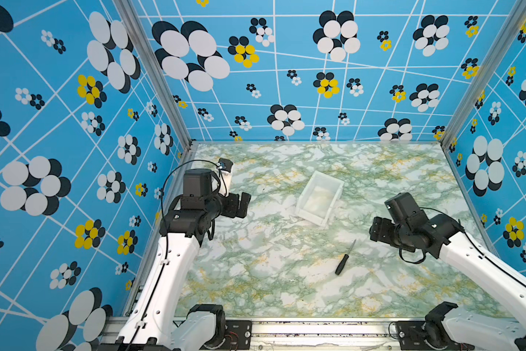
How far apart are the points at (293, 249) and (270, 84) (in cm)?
62.1
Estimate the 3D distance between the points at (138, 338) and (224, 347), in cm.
42.0
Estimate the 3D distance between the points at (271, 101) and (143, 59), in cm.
47.2
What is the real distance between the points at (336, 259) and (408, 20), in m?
0.811
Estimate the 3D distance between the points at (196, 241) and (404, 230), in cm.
46.9
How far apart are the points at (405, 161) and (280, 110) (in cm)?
57.8
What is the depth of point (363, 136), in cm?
124.2
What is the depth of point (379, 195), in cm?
105.2
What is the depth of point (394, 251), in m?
0.908
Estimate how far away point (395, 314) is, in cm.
78.6
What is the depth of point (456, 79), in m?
1.010
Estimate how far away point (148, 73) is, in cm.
96.2
